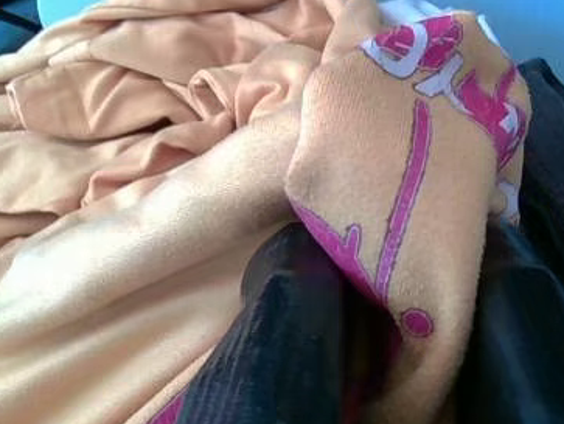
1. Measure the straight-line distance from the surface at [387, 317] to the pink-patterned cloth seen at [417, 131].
0.023 m
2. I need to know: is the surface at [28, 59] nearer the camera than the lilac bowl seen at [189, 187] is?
Not found
